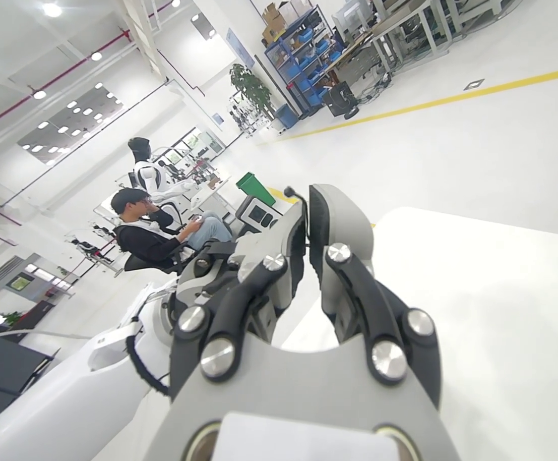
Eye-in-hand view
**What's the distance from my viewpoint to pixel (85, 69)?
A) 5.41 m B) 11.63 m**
A)

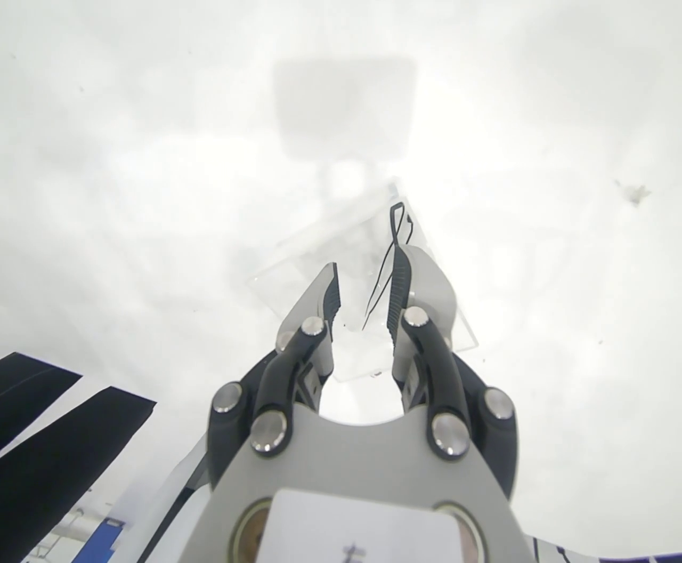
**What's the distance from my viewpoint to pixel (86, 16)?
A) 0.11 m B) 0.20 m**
A)

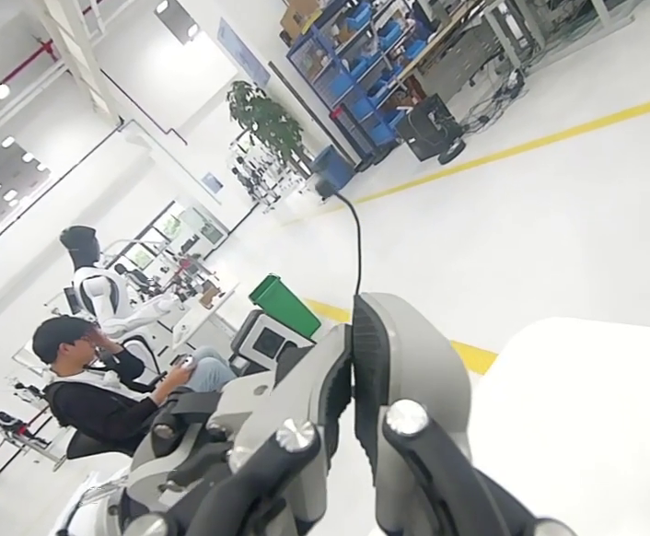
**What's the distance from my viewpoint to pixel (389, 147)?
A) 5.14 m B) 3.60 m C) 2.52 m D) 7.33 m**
A)

